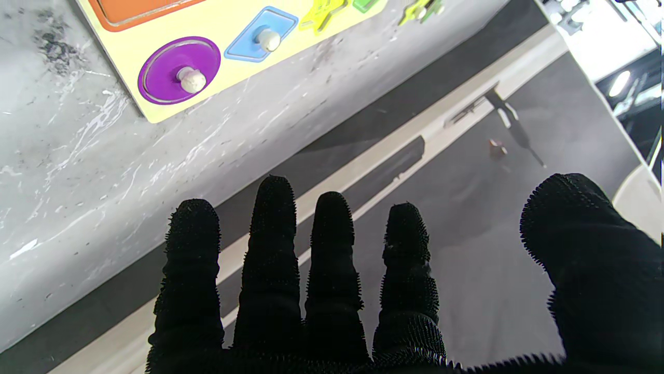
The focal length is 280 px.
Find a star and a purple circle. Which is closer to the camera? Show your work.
Star: pixel (317, 24), depth ≈ 21.2 cm
Purple circle: pixel (192, 51), depth ≈ 15.1 cm
Compare the depths: 15.1 < 21.2
Closer: purple circle
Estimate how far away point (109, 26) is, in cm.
11.2
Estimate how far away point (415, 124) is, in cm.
64.9
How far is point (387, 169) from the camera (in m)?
0.611
